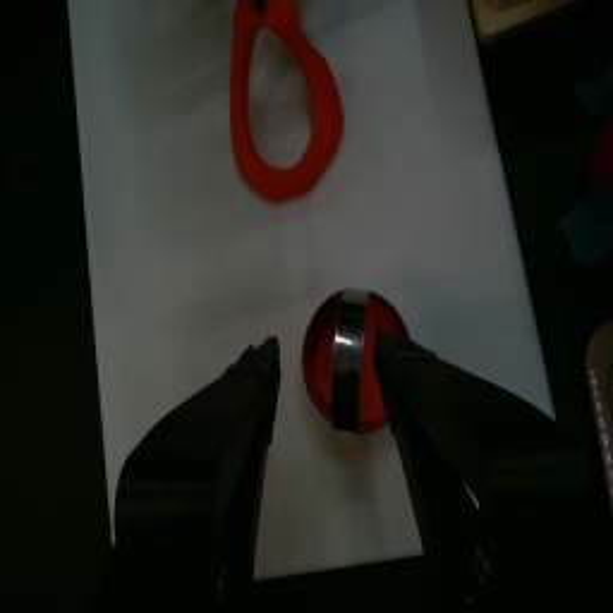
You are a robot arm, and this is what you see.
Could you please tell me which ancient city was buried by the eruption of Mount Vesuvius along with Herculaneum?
Pompeii

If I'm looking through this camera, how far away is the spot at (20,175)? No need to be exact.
Roughly 29 cm from the viewpoint.

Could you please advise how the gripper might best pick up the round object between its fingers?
Gently, by its opposite sides

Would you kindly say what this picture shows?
A dark gripper reaches towards a round red object with a shiny metallic band, on a white board that also holds a red loop-shaped item.

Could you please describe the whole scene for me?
In dim light, a white board lies on a dark surface with a red loop at the top and a round red object with a shiny band nearer the bottom. Two black gripper fingers reach in from the lower edge on either side of the round object. Parts of other items can be seen along the right side.

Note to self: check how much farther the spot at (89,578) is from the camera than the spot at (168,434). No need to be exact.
About 16 cm.

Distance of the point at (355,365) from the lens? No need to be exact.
It's roughly 17 cm from the lens.

